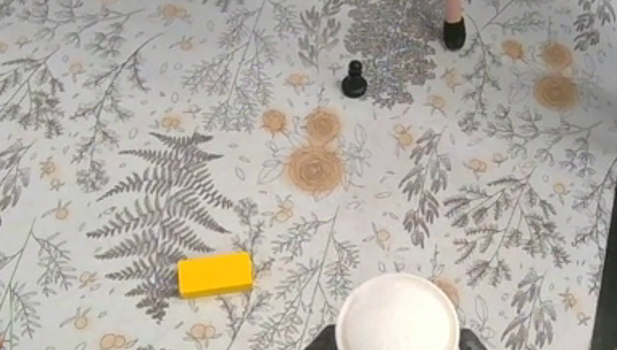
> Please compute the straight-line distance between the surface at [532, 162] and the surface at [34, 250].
38.2 cm
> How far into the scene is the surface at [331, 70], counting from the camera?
60.2 cm
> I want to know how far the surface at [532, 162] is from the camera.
54.9 cm
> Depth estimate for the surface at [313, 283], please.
50.1 cm
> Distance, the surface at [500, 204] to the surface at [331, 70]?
18.4 cm
